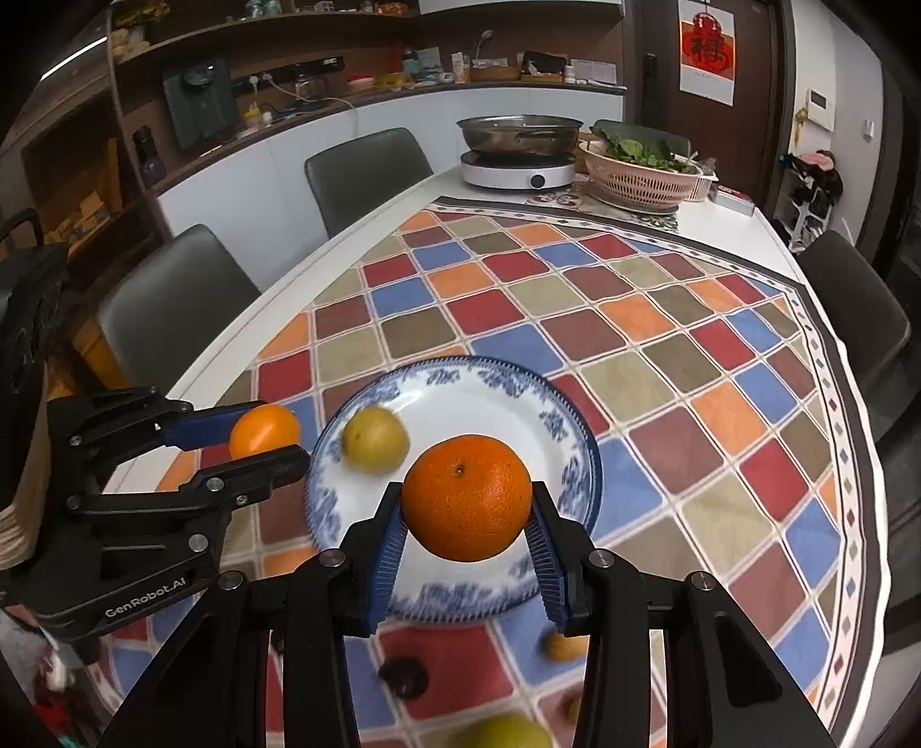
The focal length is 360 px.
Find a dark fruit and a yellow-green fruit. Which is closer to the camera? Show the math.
Dark fruit: at (404, 674), depth ≈ 15.3 cm
Yellow-green fruit: at (376, 440), depth ≈ 23.3 cm
Comparison: 15.3 < 23.3
Answer: dark fruit
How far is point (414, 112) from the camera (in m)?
1.19
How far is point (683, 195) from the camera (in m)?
0.47
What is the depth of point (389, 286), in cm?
43.2
